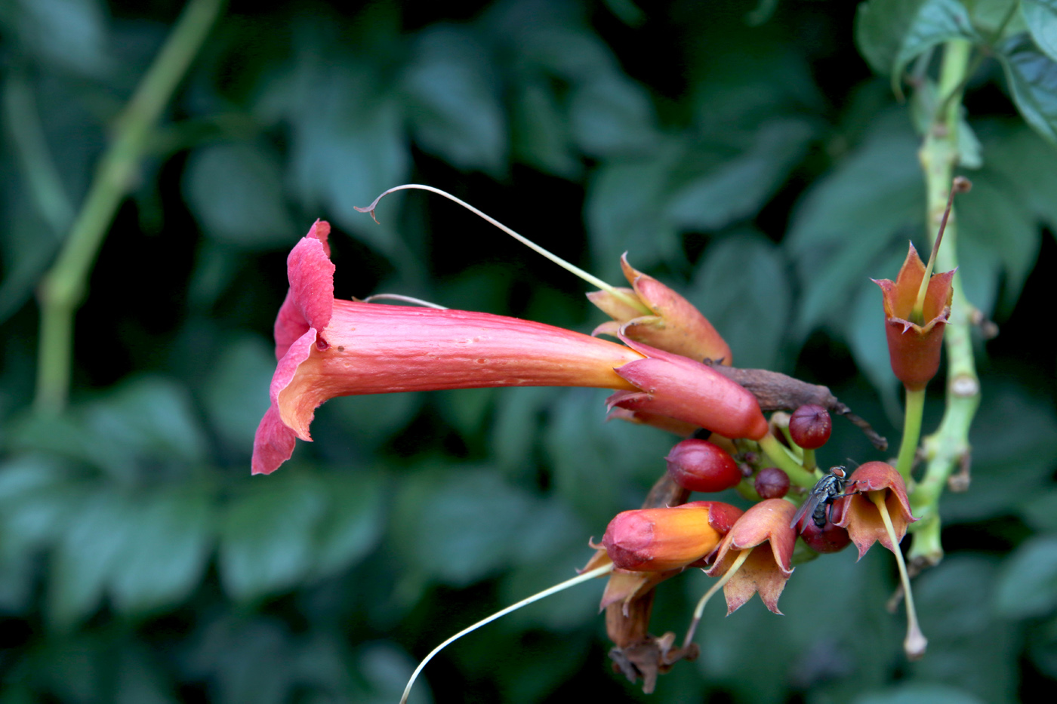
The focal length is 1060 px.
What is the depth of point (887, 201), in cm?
24.6
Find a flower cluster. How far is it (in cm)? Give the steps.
Position in the image: (639, 395)
Edges: (279, 327), (908, 506)
Size in the image = √((908 - 279)² + (506 - 327)²) = 654 px
Real size ≈ 10.2 cm
Distance from the camera = focal length · real size / size in the image = 1060 · 10.2 / 654 = 16.5 cm
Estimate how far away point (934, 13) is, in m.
0.191
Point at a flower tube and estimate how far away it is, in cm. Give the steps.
Position in the image: (460, 361)
Edges: (278, 343), (756, 403)
Size in the image = √((756 - 278)² + (403 - 343)²) = 482 px
Real size ≈ 7.6 cm
Distance from the camera = focal length · real size / size in the image = 1060 · 7.6 / 482 = 16.7 cm
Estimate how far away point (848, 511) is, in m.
0.153
